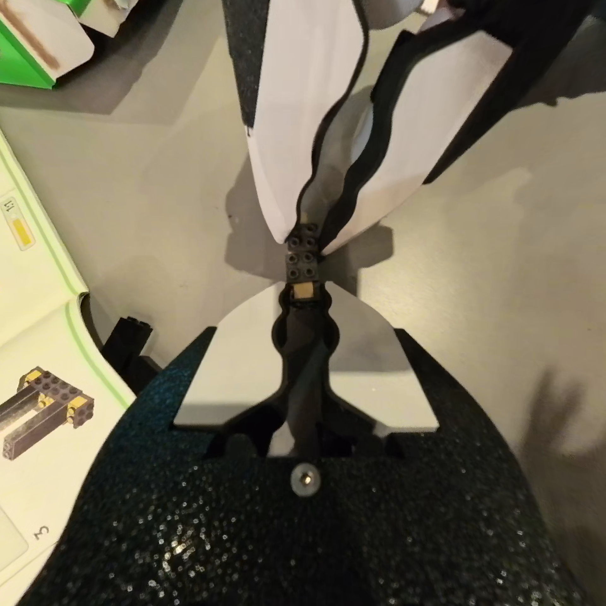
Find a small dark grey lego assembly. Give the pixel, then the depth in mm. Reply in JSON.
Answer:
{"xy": [302, 259], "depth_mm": 130}

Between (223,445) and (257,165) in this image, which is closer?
(223,445)

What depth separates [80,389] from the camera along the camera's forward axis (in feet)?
0.407

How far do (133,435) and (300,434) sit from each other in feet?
0.279

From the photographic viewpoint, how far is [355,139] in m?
0.174

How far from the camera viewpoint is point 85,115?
195mm

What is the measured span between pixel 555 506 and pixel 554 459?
0.062ft

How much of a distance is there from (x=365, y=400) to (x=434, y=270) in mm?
108

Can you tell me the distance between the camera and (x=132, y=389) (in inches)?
5.20

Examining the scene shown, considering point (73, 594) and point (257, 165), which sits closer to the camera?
point (73, 594)

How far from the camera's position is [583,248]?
14.6 cm

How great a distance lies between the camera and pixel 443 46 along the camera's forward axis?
7.1cm

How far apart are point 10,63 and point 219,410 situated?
305mm

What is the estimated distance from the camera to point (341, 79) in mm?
75

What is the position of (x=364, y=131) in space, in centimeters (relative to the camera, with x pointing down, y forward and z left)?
(-11.6, 17.2, -4.1)

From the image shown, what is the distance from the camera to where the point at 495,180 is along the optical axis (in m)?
0.161

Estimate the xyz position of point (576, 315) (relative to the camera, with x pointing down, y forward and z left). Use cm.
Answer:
(0.7, 13.6, -14.6)

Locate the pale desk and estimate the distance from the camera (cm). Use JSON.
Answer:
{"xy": [475, 262], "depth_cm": 14.7}

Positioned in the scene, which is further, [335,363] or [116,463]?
[335,363]
